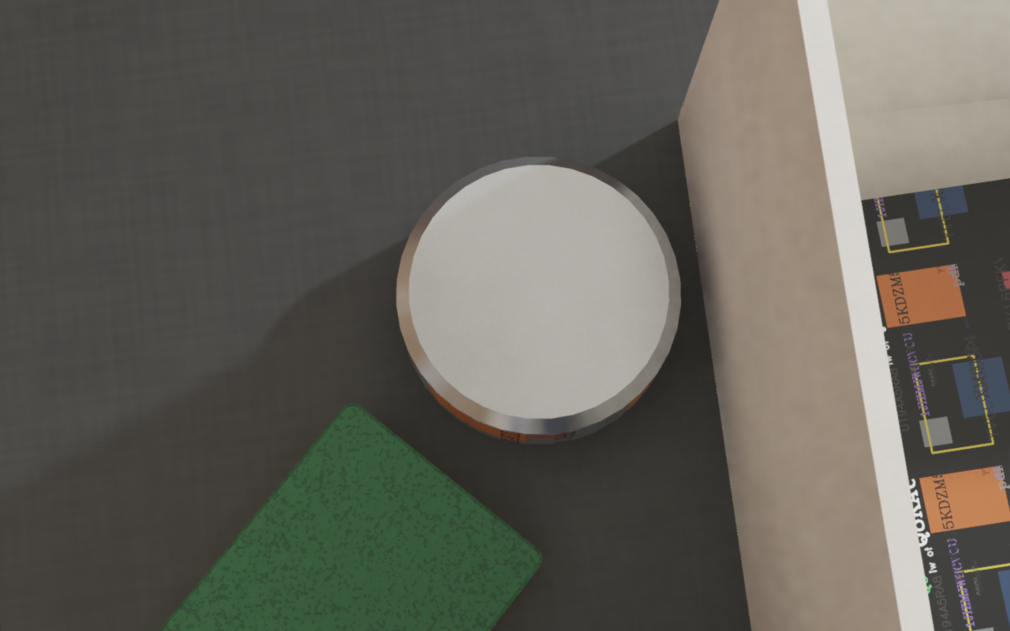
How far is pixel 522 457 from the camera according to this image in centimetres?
44.7

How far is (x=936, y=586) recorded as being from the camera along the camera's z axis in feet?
1.378

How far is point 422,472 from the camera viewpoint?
41.7 cm

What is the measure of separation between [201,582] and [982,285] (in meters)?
0.251

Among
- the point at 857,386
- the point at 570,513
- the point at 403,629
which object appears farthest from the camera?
the point at 570,513

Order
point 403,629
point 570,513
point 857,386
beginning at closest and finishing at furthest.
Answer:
point 857,386 < point 403,629 < point 570,513

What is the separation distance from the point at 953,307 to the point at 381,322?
0.583ft

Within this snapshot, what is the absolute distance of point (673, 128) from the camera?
469mm

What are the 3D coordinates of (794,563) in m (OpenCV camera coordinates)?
(0.073, 0.063, 0.362)

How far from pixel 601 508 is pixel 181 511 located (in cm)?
13.1

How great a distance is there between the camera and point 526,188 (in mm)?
428

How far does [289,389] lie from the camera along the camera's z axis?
1.481ft

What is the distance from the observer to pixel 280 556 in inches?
16.23

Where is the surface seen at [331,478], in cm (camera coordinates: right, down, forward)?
(-5.1, 4.8, 41.7)

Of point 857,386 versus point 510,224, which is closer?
point 857,386

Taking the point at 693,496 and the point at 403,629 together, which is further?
the point at 693,496

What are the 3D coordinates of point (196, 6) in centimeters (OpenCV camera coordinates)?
(-10.3, -10.3, 47.8)

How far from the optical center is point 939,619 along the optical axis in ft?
1.371

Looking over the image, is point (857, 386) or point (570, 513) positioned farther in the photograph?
point (570, 513)

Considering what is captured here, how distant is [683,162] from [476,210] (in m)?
0.080

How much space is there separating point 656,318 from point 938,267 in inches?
3.63

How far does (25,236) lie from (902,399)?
281 mm

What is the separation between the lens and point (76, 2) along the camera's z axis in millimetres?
478
